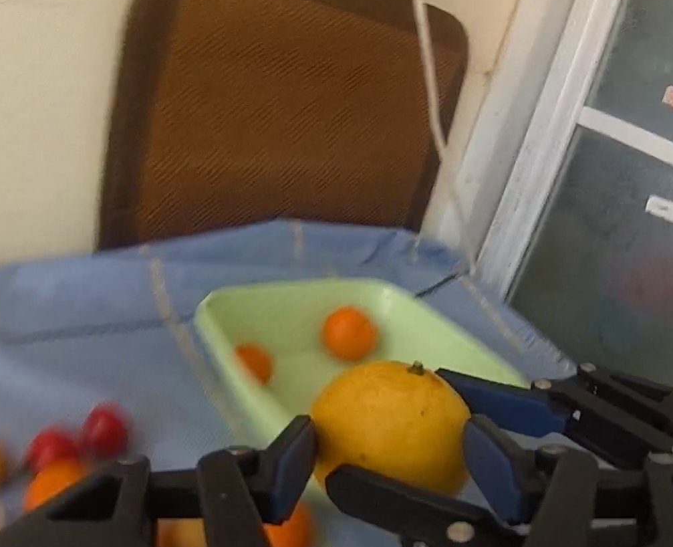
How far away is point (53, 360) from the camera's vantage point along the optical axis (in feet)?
0.971

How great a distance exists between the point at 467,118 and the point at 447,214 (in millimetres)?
132

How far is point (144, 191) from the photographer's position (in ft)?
1.347

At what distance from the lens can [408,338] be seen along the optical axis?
38.4 cm

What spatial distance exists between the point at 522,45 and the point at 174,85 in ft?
1.365

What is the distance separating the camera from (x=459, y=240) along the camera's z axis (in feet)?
2.106

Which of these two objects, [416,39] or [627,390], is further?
[416,39]

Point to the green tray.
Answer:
(226, 333)

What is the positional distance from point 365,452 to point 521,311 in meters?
0.497

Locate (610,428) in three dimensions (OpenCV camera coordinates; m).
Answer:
(0.101, 0.057, 0.158)

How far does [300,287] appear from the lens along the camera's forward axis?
365mm

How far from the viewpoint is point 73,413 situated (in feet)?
0.843

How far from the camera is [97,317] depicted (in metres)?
0.356

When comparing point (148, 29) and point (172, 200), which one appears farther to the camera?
point (172, 200)

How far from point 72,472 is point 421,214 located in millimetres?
514

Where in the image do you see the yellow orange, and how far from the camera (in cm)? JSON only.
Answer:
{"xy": [389, 426], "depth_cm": 14.6}

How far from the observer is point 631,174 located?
0.459 m

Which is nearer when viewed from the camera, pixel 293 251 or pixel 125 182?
pixel 125 182

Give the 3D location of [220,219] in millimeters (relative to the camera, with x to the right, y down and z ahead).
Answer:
(-111, -52, 465)
